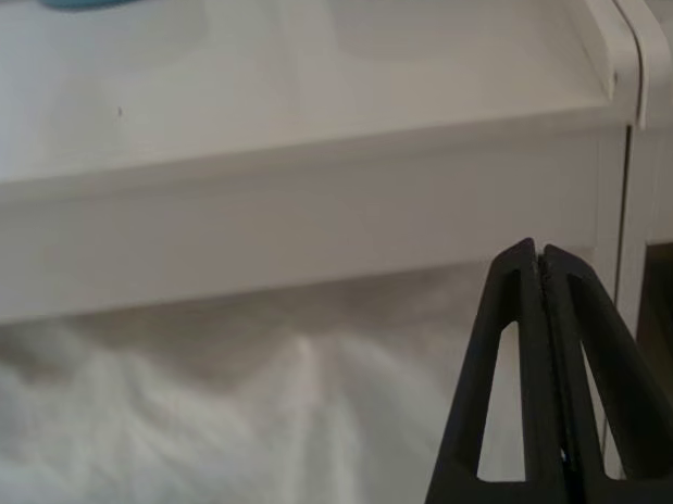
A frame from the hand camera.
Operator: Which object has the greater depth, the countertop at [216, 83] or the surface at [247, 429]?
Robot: That's the surface at [247, 429].
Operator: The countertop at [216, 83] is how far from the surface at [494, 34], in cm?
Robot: Best guess: 16.8 cm.
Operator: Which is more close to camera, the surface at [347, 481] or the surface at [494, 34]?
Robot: The surface at [494, 34] is closer.
